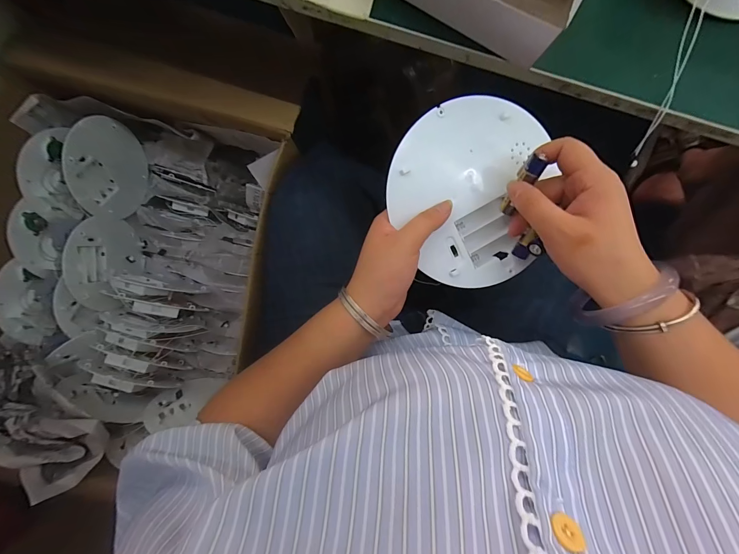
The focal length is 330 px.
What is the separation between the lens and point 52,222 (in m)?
0.481

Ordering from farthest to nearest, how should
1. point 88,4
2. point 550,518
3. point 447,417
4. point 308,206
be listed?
point 88,4 → point 308,206 → point 447,417 → point 550,518

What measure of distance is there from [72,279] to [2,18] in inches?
12.76

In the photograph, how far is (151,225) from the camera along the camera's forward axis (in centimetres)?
57.4

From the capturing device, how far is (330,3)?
0.885 feet

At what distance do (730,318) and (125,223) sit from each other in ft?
3.171

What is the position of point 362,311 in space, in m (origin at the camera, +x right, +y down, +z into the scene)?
(-0.005, 0.027, 0.254)

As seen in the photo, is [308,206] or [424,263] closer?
[424,263]

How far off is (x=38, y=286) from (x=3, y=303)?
47 mm

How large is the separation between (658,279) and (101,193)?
66.8 centimetres

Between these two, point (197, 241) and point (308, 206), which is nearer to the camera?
point (308, 206)

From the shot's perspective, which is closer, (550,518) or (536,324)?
(550,518)

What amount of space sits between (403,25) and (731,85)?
0.278 m

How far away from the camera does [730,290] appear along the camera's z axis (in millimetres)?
499

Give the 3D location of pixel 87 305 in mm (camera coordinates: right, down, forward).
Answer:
(-427, 43, 498)

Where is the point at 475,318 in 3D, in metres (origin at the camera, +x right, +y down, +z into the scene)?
(0.150, 0.058, 0.463)

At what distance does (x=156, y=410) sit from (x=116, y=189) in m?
0.354

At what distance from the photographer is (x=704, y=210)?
57.8 centimetres

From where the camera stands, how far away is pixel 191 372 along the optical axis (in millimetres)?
633

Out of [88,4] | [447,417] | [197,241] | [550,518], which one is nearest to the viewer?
[550,518]

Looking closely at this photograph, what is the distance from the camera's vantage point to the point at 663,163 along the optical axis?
0.895m

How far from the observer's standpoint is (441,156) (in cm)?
26.4

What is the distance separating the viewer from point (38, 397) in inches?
18.10
